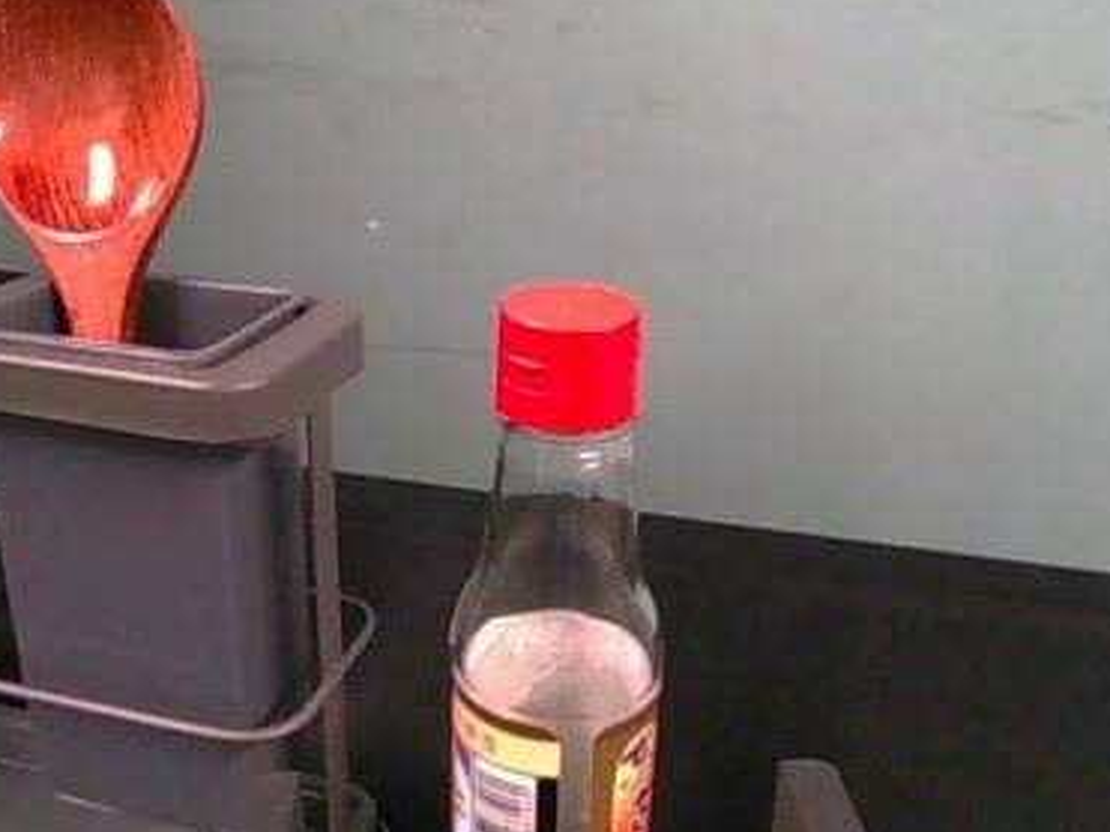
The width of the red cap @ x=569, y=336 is 1.1 inches.
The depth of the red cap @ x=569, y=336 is 8.7 inches.
